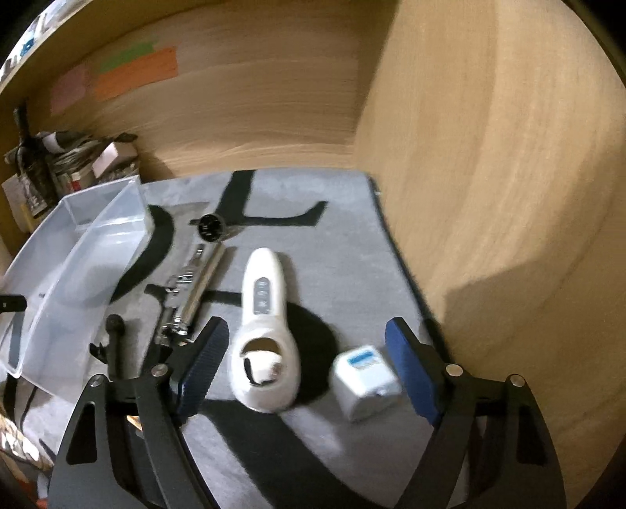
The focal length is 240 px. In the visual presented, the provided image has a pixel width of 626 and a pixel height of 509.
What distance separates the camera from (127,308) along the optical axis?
0.586 ft

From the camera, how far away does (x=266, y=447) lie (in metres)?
0.11

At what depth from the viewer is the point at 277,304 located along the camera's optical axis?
172 mm

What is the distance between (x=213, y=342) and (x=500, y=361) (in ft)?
0.48

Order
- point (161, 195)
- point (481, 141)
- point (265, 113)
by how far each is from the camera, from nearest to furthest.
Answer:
1. point (481, 141)
2. point (161, 195)
3. point (265, 113)

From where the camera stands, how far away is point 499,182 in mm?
95

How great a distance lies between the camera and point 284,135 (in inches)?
15.34

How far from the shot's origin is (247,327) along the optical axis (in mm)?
147

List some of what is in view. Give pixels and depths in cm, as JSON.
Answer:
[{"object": "small white plug adapter", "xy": [366, 381], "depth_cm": 10.9}]

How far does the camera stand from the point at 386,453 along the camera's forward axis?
0.338ft

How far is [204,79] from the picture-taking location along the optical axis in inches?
11.81

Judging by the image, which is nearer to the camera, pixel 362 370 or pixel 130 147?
pixel 362 370

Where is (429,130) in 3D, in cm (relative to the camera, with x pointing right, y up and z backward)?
(9.9, 10.5, -15.9)

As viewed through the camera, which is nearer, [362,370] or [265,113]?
[362,370]

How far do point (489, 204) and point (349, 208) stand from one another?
200mm

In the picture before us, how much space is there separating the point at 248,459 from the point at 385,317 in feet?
0.47

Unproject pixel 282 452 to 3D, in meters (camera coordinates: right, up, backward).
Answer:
(-0.015, -0.113, -0.107)

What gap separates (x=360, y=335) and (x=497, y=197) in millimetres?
133
